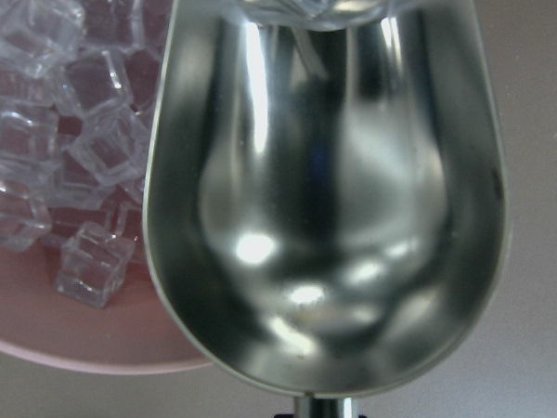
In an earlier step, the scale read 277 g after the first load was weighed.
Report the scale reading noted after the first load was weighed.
277 g
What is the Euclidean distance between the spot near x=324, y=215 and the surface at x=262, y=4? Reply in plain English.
It comes to 7.0cm.
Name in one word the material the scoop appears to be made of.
Metal
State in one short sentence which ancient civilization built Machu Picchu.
Machu Picchu was built by the Inca.
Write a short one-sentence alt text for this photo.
A shiny scoop is held beside a pink bowl of clear cubes.
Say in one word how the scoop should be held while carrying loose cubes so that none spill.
Level
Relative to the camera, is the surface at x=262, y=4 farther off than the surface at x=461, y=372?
No
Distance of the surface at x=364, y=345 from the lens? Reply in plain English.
12.2cm.
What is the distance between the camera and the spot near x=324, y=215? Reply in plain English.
Estimated at 13.5cm.
